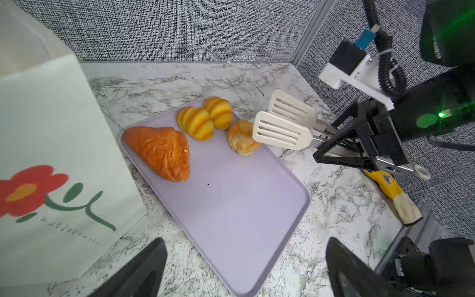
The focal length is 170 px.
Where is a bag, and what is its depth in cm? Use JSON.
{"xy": [71, 204], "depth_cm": 14.2}
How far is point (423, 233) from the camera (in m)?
0.495
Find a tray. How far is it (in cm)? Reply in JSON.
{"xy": [238, 207], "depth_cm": 34.4}
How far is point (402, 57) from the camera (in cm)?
52.6
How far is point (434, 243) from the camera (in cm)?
34.7
